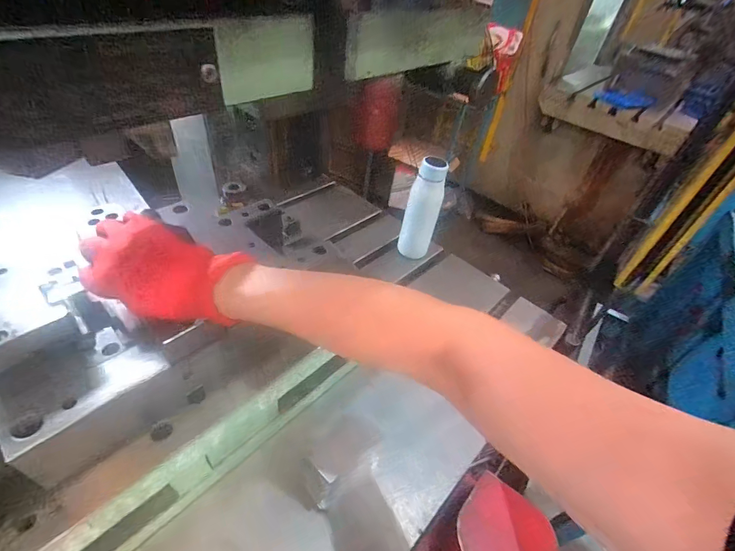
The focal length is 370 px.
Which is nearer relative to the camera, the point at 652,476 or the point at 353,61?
the point at 652,476

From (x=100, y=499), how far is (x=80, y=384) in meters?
0.110

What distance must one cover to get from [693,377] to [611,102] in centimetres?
177.0

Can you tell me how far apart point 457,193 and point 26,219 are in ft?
8.065

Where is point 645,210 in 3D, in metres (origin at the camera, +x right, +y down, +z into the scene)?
(0.502, -0.117, 0.663)

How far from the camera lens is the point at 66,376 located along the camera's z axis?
0.344 metres

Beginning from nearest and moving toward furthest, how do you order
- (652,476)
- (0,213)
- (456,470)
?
(652,476) → (456,470) → (0,213)

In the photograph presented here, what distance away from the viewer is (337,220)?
3.255 ft

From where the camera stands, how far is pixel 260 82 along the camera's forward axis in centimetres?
21.9

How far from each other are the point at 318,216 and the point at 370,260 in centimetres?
24.4

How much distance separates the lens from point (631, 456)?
182mm

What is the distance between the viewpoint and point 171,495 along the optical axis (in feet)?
1.365

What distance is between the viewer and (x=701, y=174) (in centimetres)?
54.7

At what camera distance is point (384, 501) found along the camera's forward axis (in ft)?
1.562

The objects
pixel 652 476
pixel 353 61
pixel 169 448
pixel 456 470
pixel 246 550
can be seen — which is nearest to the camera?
pixel 652 476

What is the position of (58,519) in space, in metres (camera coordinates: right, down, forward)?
(-0.274, 0.216, 0.324)

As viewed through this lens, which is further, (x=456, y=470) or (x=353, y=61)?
(x=456, y=470)

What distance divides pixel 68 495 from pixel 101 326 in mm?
154

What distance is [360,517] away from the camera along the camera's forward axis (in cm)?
44.8

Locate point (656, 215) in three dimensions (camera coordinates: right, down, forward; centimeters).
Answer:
(50.0, -10.3, 63.6)

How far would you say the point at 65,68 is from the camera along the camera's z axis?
0.154 metres

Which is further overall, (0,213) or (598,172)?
(598,172)

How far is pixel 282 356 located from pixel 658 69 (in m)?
2.245
